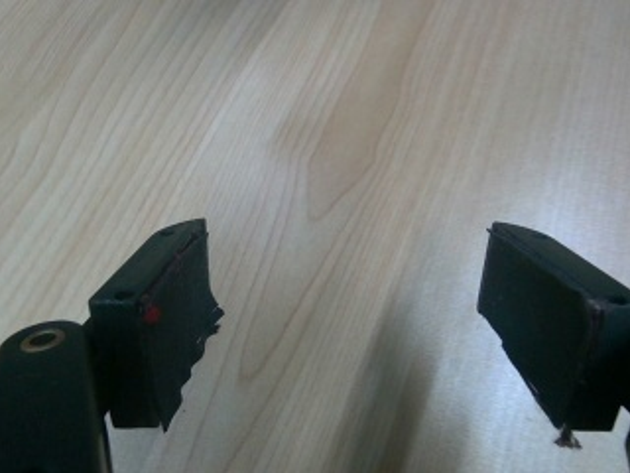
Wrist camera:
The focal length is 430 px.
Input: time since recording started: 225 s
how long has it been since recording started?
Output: it's been 225 seconds since recording started.
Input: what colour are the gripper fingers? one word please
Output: black
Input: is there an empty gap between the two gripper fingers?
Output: yes, there's nothing held between them.
Input: Give an estimate of the distance between the table at x=361, y=117 and the point at x=512, y=385. Use mm.
Output: 108
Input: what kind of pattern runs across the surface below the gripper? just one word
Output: woodgrain
